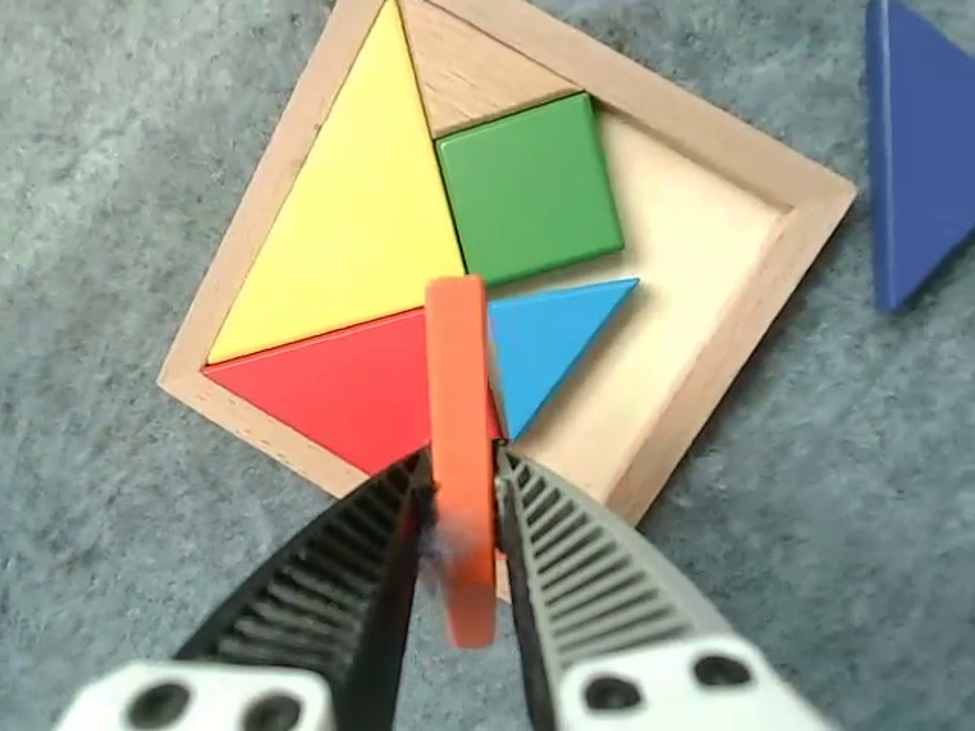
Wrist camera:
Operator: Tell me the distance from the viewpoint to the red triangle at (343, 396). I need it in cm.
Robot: Approx. 16.6 cm
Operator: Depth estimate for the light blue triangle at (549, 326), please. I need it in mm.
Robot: Approx. 156 mm
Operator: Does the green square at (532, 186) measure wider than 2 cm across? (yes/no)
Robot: Yes
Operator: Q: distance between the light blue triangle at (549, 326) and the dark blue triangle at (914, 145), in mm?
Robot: Approx. 82 mm
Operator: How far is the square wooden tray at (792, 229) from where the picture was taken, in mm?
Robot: Approx. 147 mm
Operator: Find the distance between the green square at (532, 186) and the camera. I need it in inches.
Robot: Approx. 6.0 in
